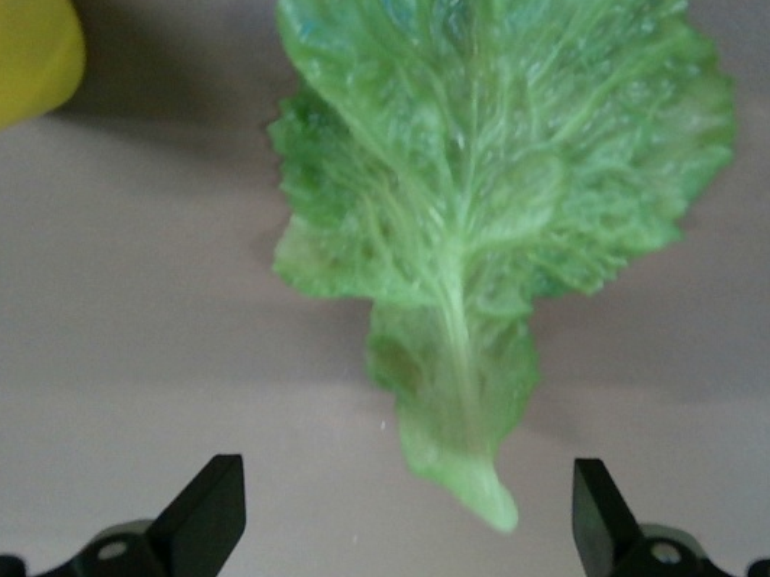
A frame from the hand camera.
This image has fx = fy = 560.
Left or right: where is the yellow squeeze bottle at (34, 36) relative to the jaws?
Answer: left
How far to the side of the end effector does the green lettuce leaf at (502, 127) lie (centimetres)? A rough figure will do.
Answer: 2 to the right
